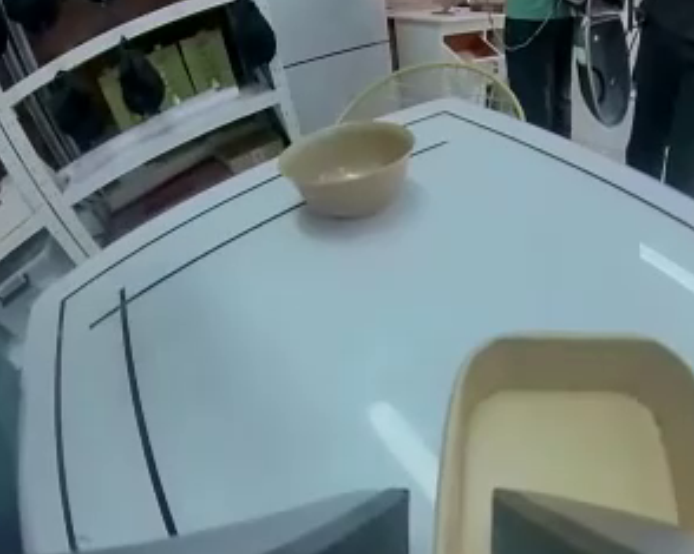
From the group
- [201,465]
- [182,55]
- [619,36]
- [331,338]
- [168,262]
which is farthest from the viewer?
[182,55]

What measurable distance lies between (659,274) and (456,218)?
0.17 meters

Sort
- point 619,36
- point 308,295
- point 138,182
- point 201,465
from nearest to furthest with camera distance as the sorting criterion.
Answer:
point 201,465
point 308,295
point 619,36
point 138,182

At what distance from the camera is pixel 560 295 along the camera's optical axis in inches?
8.06

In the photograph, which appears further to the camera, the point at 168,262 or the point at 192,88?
the point at 192,88

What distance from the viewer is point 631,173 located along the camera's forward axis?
0.28 m

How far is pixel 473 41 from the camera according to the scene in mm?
1775

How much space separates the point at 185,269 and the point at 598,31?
148.7 centimetres

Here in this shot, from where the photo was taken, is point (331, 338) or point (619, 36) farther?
point (619, 36)

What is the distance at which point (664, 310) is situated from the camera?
0.17 metres

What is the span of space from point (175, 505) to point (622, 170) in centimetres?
45.4

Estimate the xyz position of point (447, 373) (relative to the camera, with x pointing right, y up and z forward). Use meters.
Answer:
(0.055, -0.055, 0.190)

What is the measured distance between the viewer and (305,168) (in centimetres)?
33.9

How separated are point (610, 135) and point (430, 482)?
8.290 ft

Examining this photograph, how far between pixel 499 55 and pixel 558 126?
61.5cm

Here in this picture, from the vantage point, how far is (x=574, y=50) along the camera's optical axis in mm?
1047

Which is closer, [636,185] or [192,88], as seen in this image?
[636,185]

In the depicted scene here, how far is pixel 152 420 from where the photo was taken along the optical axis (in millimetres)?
219

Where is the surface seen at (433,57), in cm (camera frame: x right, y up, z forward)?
(41.2, 122.0, 179.6)

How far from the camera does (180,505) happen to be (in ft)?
0.57

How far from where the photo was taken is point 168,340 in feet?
0.88

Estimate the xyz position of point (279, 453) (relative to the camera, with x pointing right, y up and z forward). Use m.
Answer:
(-0.040, -0.093, 0.183)

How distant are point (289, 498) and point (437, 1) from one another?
9.082 feet
